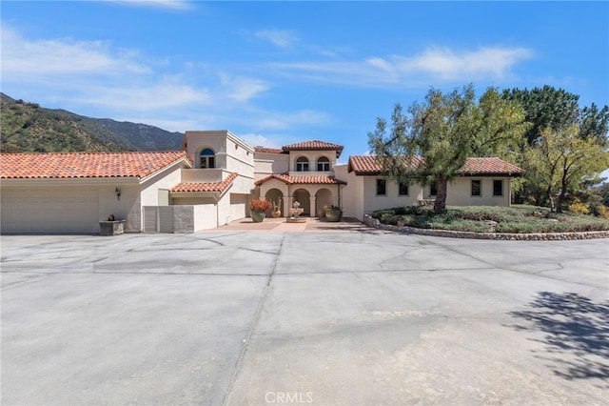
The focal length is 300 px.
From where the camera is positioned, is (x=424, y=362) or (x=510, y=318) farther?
(x=510, y=318)

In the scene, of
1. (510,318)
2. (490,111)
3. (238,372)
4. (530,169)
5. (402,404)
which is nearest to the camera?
(402,404)

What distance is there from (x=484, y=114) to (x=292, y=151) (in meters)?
17.9

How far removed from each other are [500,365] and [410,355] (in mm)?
1002

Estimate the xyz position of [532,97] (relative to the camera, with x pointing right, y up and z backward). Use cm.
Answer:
(2522, 1163, -3341)

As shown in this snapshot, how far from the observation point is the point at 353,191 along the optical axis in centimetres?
2653

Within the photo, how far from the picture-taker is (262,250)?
11.1m

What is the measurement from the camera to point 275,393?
3.04m

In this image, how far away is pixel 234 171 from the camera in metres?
24.8

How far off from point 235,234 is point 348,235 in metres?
5.78

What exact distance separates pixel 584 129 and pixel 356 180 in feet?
95.9

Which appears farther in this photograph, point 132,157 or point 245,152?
point 245,152

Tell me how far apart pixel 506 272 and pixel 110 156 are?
22254mm

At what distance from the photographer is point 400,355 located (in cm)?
376

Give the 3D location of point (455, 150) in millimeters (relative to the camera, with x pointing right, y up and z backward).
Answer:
(8477, 2968, -16969)

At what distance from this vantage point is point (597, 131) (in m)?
34.0

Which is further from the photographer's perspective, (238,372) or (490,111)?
(490,111)

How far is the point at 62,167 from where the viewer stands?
691 inches

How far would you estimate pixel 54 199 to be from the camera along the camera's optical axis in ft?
54.5

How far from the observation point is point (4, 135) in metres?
40.8

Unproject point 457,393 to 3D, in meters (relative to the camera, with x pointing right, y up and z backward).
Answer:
(1.54, -1.91, -3.04)

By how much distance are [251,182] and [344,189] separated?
905cm

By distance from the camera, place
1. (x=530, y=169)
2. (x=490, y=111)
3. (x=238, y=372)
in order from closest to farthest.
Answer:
(x=238, y=372) → (x=490, y=111) → (x=530, y=169)
